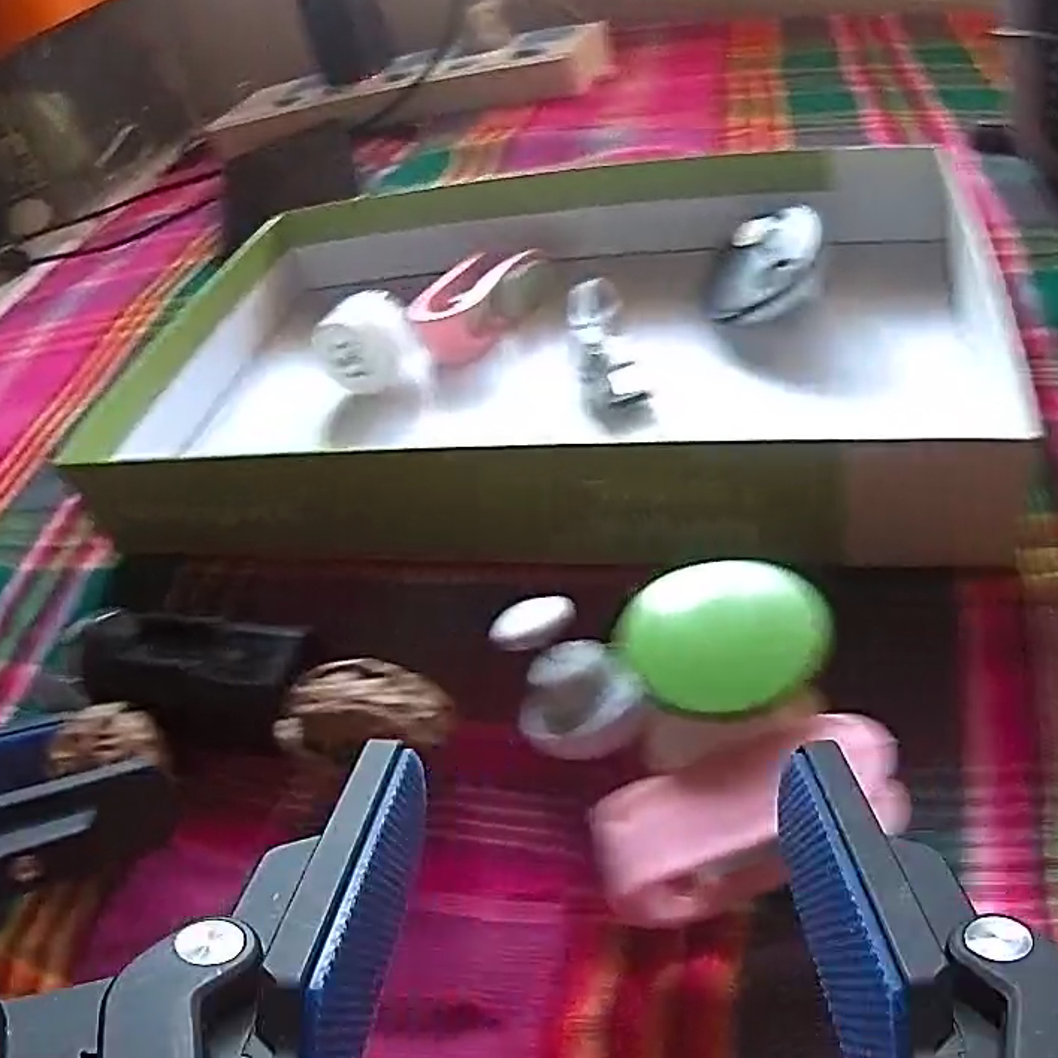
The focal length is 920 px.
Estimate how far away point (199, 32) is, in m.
0.612
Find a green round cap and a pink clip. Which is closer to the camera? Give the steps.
Green round cap: at (719, 638), depth ~ 14.8 cm
Pink clip: at (462, 314), depth ~ 26.6 cm
Depths: 14.8 < 26.6
Closer to the camera: green round cap
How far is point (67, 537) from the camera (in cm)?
26.0
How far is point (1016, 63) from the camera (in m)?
0.272
